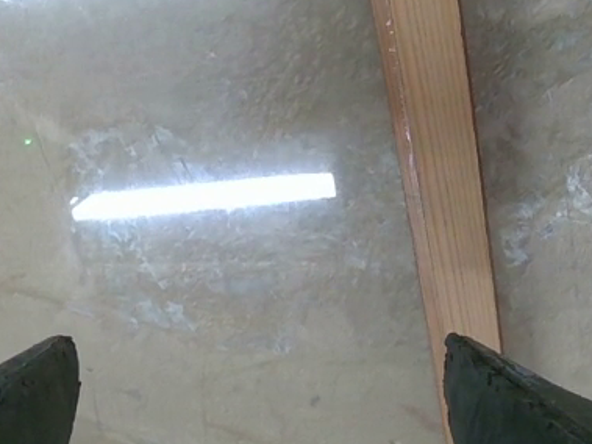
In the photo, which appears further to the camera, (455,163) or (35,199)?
(35,199)

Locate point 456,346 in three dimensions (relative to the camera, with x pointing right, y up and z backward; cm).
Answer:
(3.3, -2.6, -14.1)

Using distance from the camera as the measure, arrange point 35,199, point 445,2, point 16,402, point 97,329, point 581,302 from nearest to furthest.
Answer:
point 16,402 < point 445,2 < point 581,302 < point 35,199 < point 97,329

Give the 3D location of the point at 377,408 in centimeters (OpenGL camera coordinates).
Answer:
(2.7, -6.2, -22.5)

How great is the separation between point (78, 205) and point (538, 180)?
0.14 m

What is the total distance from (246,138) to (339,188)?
3.0cm

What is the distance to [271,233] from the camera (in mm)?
204

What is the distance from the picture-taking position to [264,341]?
0.22 metres

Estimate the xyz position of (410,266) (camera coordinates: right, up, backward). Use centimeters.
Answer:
(3.3, -1.3, -19.8)

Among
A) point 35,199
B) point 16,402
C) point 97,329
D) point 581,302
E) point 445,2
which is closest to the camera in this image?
point 16,402

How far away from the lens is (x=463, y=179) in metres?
0.18

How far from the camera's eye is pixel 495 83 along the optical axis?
0.556 feet

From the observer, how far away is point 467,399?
13.2 cm

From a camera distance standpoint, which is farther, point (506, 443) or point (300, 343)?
point (300, 343)

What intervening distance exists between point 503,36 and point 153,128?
99 mm

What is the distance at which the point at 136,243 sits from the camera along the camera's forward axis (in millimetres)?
218

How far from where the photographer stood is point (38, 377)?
119 millimetres

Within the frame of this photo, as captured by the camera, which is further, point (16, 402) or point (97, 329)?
point (97, 329)

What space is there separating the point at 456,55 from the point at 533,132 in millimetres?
28

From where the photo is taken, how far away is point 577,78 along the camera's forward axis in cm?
16.4

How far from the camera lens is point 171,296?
0.23 m

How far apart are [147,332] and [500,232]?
4.85 inches
